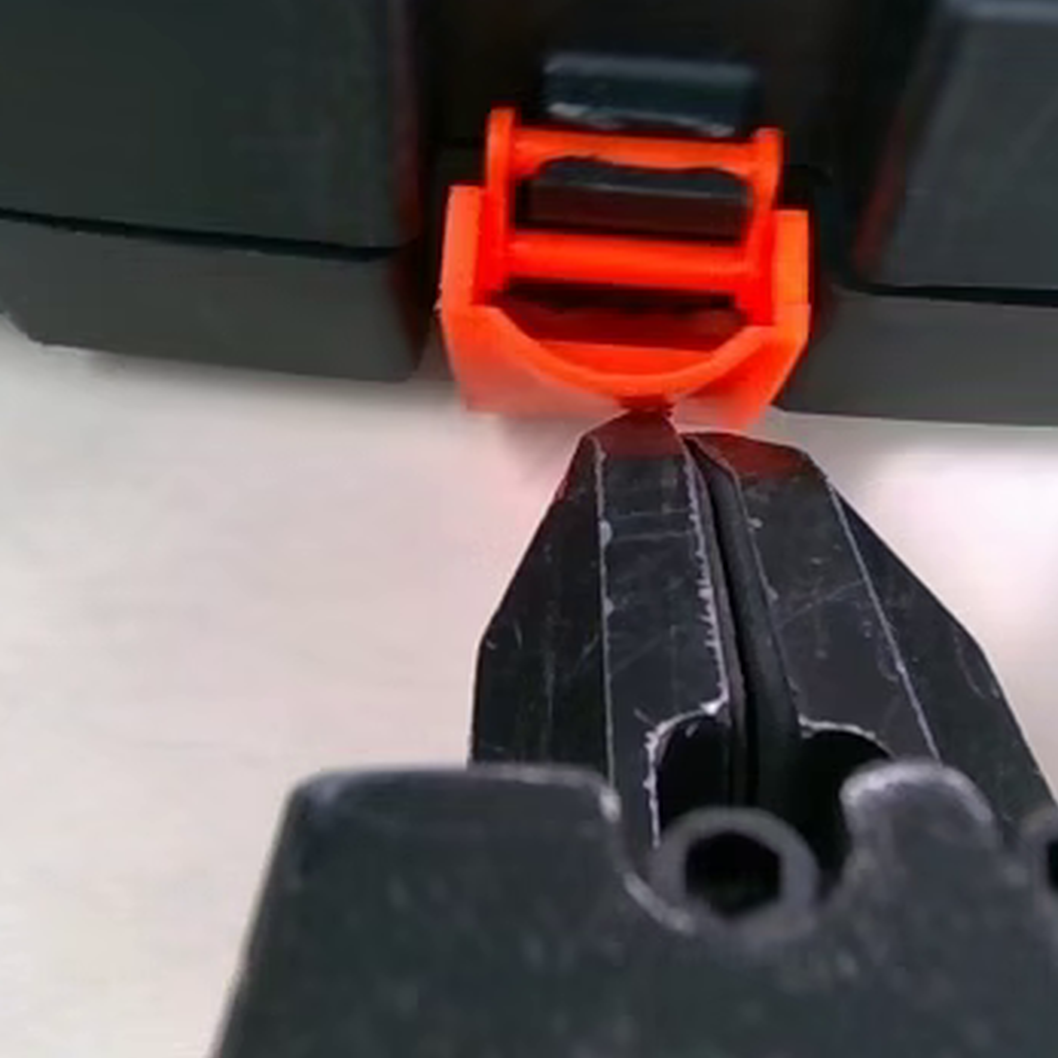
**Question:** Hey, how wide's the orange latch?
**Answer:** 1.0in

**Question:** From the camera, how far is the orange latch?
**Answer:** 3.5in

